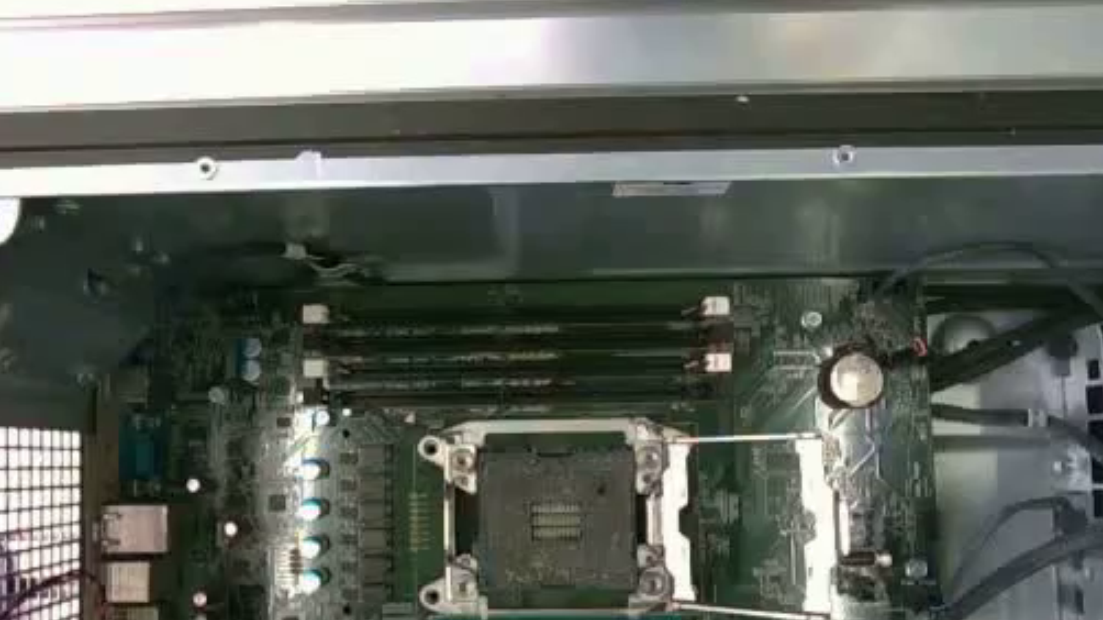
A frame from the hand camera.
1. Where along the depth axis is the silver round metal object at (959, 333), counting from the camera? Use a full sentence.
Looking through the camera, the silver round metal object at (959, 333) is about 13.6 inches away.
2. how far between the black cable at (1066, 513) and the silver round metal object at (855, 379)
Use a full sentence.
The segment joining the black cable at (1066, 513) and the silver round metal object at (855, 379) has a length of 4.1 inches.
